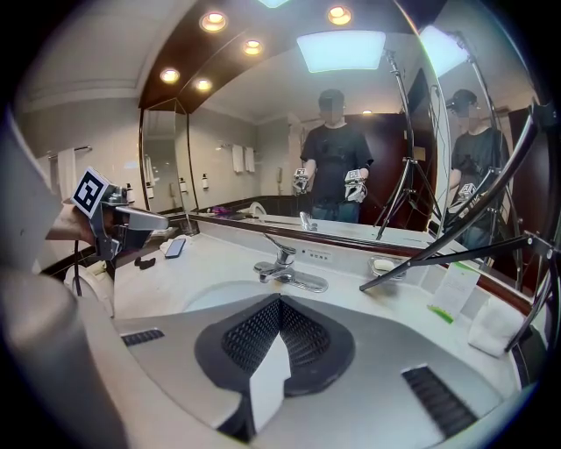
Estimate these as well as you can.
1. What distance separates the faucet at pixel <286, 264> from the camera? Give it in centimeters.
Maybe 37.7 cm.
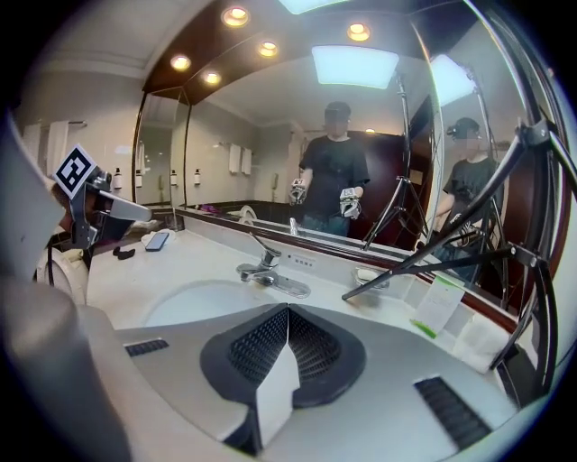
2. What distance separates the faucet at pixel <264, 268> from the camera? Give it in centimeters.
Maybe 37.3 cm.
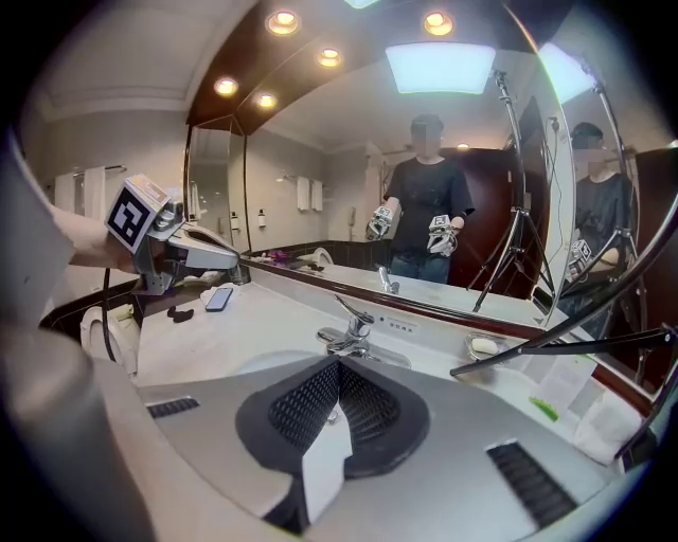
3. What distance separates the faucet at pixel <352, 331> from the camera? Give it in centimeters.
Maybe 35.4 cm.
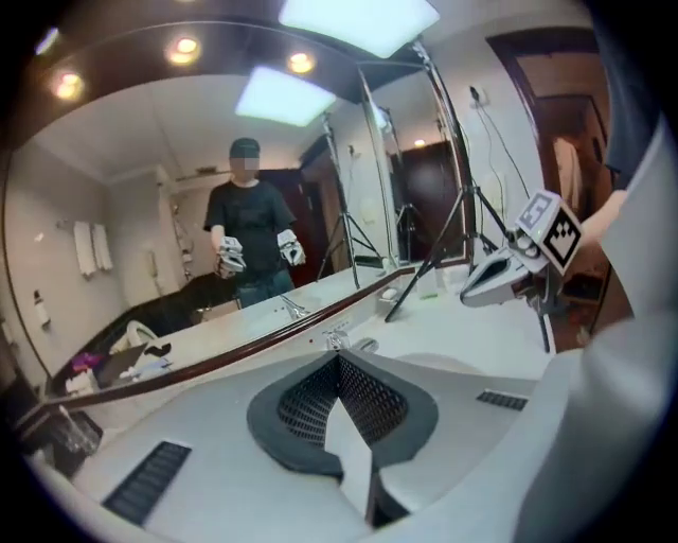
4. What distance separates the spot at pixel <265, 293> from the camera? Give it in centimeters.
Maybe 98.3 cm.
